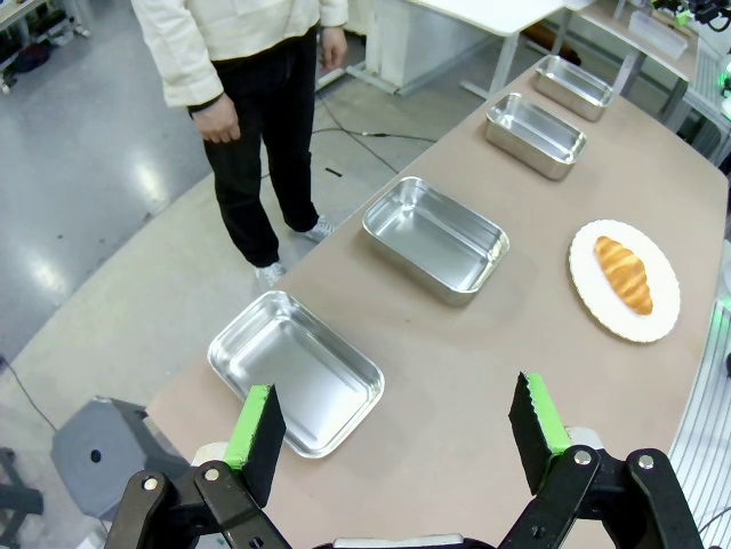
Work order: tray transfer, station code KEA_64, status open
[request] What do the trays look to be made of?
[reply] They look to be made of shiny metal, probably stainless steel.
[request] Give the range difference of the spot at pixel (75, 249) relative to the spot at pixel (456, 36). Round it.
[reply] About -56 cm.
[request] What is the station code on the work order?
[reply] KEA_64
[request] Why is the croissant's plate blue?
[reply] It isn't blue; the plate is white.
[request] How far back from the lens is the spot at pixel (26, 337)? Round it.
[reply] About 141 cm.
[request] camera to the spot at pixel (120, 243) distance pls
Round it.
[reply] About 167 cm.
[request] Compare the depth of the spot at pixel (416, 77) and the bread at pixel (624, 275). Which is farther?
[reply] The spot at pixel (416, 77).
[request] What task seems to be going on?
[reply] Possibly a robot picking up the croissant
